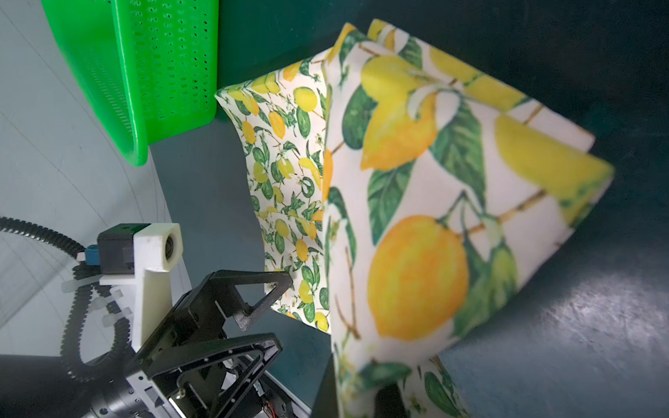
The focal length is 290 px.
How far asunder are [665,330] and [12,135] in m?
0.846

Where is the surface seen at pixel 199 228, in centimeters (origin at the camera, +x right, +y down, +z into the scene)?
(-24.5, 3.2, 55.3)

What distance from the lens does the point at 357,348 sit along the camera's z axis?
0.205 ft

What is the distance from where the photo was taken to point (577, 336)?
0.479 feet

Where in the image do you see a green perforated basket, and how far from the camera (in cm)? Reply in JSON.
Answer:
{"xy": [131, 41], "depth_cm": 23.8}

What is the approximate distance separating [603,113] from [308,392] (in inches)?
16.37

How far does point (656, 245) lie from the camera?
0.377 ft

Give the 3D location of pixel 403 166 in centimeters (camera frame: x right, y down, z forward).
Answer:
(1.6, -0.9, 6.3)

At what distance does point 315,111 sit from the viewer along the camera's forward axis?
22.0cm

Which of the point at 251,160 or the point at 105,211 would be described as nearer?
the point at 251,160

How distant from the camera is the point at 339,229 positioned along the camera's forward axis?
0.071 meters

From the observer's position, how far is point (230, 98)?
29.2 cm

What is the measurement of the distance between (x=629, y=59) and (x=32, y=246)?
0.835 m

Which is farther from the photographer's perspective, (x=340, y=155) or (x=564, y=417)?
(x=564, y=417)

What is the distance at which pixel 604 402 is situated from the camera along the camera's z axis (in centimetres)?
14.5

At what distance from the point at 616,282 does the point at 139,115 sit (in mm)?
360

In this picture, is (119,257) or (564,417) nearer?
(564,417)

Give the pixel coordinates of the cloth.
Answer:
(422,220)

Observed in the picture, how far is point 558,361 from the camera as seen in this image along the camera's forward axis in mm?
156
